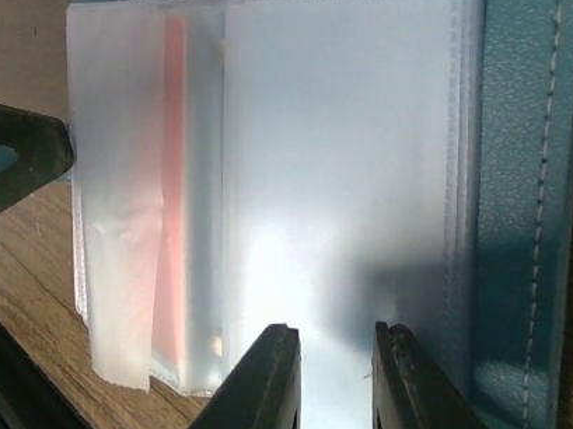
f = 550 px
Which vertical direction, in this photo, should the gripper move to put distance between itself and the red card seen at 171,175?
Answer:
down
The red card seen at 171,175: which way does the card holder seen at 524,203 have to move to get there, right or left?
Answer:
left
camera-relative depth of the red card seen at 171,175 versus the card holder seen at 524,203: closer or farther?
Answer:
farther
